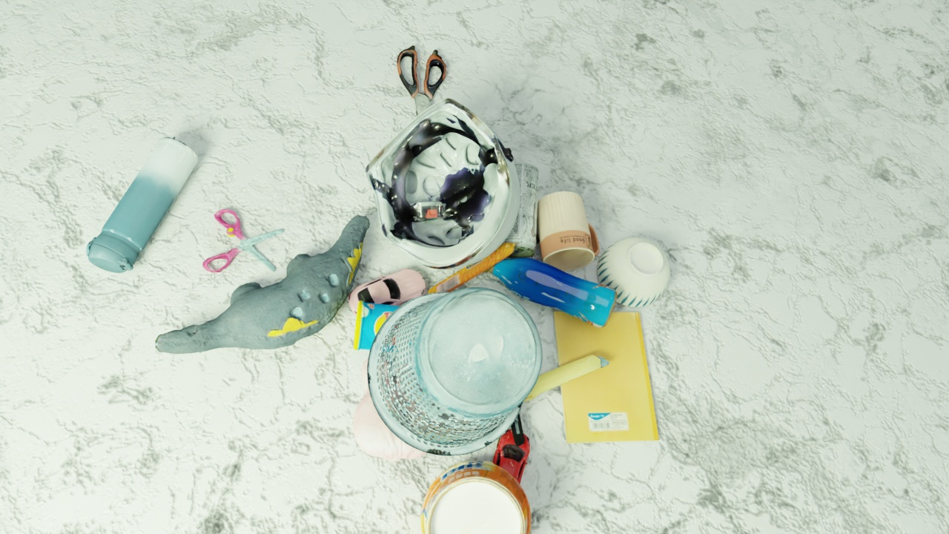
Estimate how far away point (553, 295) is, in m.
1.026
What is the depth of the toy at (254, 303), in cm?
98.1
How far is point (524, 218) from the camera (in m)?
1.062
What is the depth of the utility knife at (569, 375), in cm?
102.0
